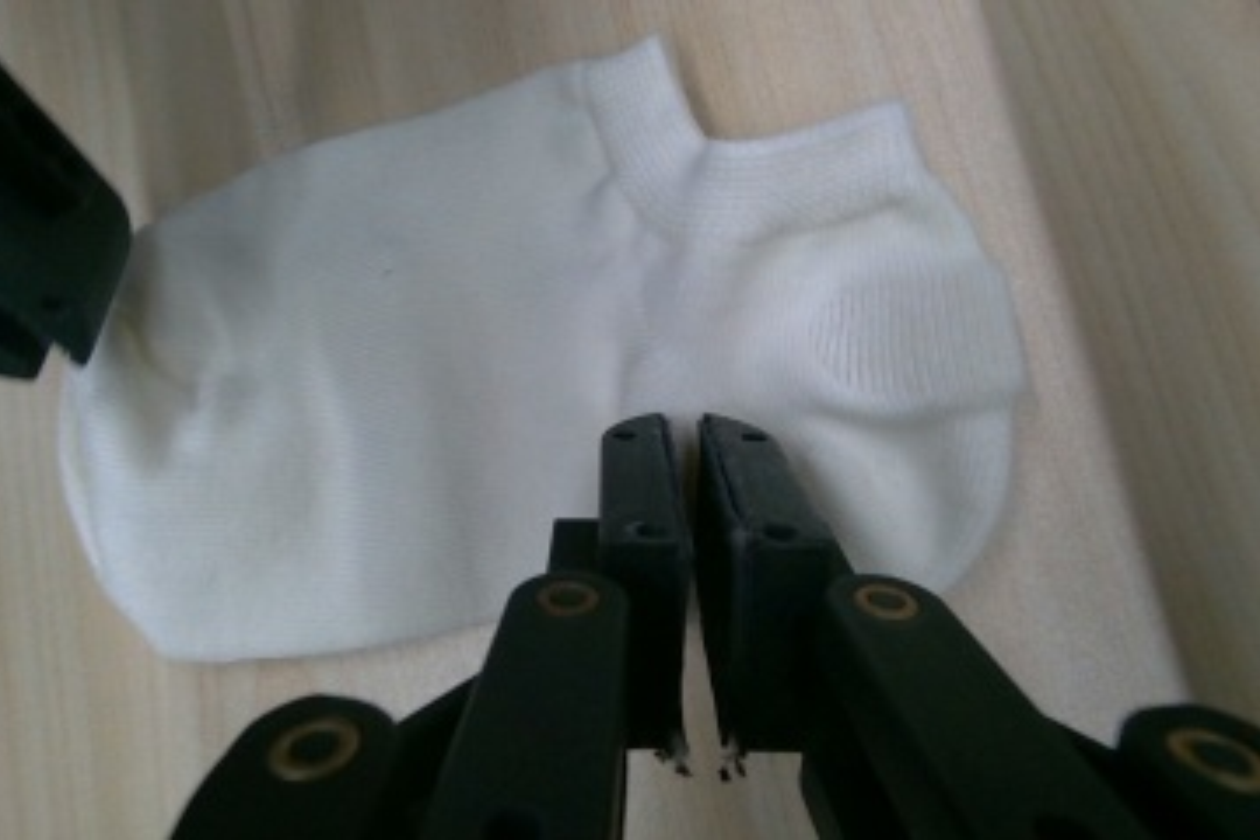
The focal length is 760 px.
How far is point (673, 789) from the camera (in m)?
0.113
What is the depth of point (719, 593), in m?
0.078
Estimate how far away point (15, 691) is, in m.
0.131
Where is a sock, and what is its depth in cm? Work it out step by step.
Position in the image: (442, 351)
Edge pixels: (59, 392), (1006, 293)
Size in the image = √((1006 - 59)² + (392 - 293)²) = 952 px
Actual size ≈ 15.9 cm
Depth = focal length × actual size / size in the image = 760 × 15.9 / 952 = 12.7 cm
